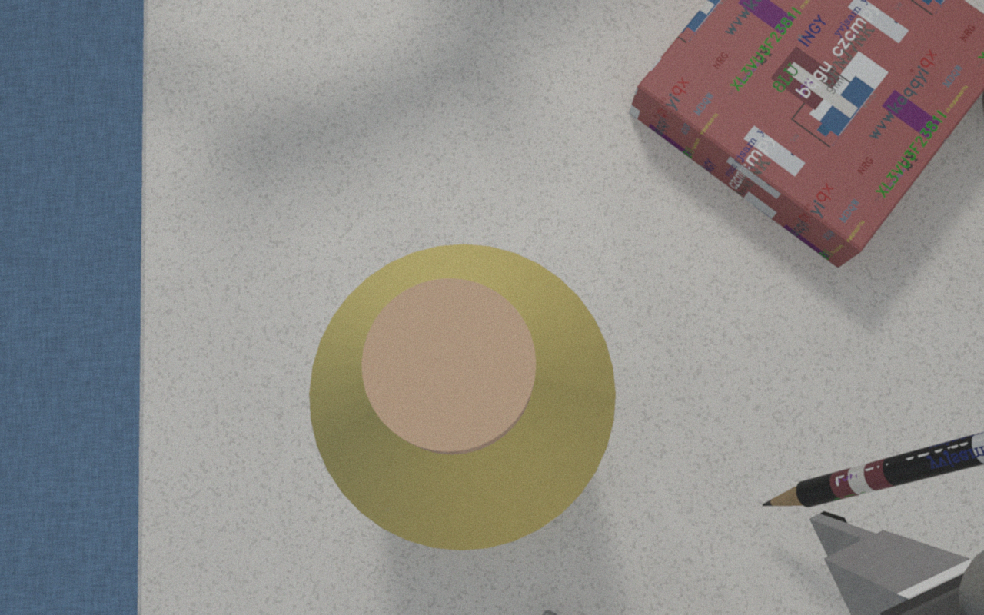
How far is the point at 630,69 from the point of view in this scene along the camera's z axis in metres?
0.382

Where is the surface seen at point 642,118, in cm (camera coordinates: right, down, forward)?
(5.2, -6.5, 37.4)

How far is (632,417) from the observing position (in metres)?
0.361

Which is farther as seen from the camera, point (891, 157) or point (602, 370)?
point (891, 157)

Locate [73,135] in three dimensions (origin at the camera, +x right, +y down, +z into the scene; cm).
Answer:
(-47.3, -19.4, 123.0)

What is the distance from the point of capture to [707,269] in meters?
0.369

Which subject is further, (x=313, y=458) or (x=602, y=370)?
(x=313, y=458)

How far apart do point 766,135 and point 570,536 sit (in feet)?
0.473

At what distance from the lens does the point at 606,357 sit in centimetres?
23.9

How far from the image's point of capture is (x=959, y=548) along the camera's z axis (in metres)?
0.352

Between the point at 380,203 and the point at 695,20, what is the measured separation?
0.398ft

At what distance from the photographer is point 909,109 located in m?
0.350

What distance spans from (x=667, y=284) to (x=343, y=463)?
0.170 m

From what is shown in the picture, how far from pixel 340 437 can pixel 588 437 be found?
0.052 meters

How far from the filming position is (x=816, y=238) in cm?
35.9

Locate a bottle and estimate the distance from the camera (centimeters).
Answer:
[462, 397], 18.6 centimeters

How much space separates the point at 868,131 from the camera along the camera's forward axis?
1.145 ft
